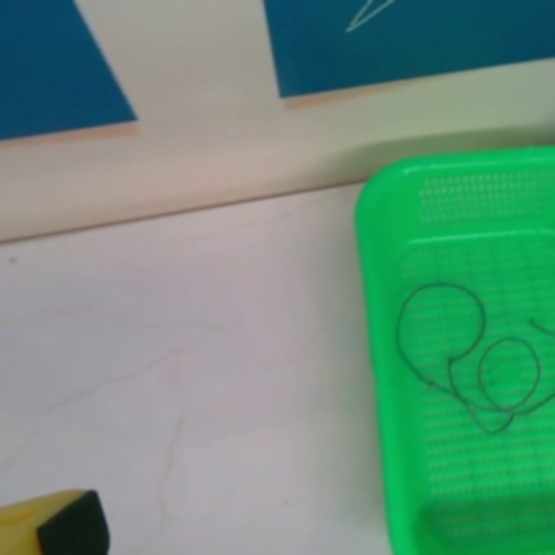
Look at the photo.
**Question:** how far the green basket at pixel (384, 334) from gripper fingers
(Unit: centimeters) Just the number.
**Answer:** 32.5

